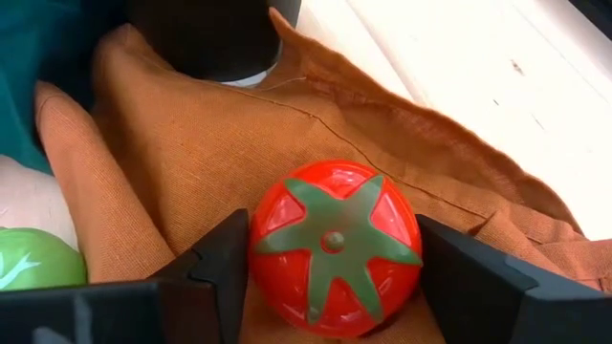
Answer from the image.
[request] Viewed in portrait after a clockwise quarter-turn, does the green cloth seen at (52, 29) lie toward the bottom or top?
A) top
B) bottom
[reply] A
[request] After spinning the image half a turn, is the green cloth seen at (52, 29) on the right-hand side?
A) yes
B) no
[reply] A
